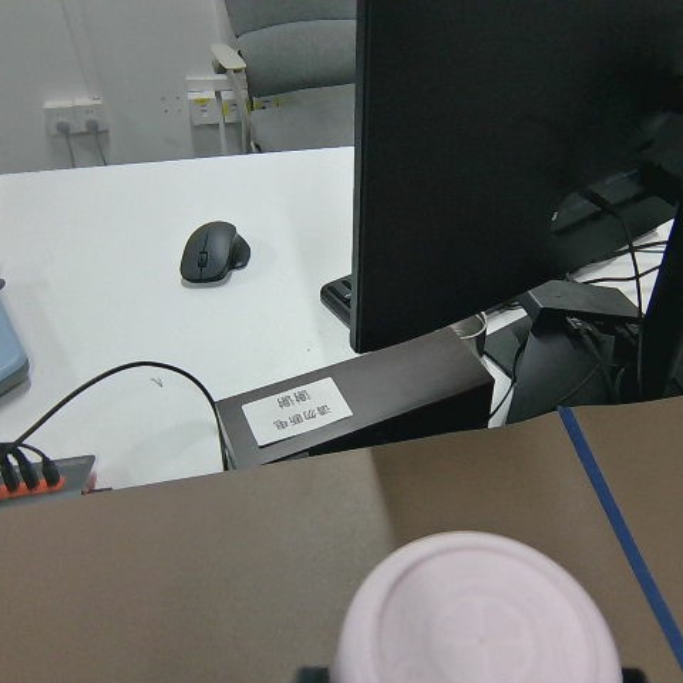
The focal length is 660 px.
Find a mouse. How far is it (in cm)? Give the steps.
Pixel: (215, 249)
Edges: (180, 271), (240, 235)
Apparent size = sqrt((240 - 180)^2 + (271 - 235)^2) = 70 px
Physical size: about 8.5 cm
Distance from the camera = focal length * physical size / apparent size = 660 * 8.5 / 70 = 80.1 cm
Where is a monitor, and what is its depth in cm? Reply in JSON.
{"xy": [505, 110], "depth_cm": 41.2}
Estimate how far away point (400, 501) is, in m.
0.436
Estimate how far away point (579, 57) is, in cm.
42.0
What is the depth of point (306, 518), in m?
0.425
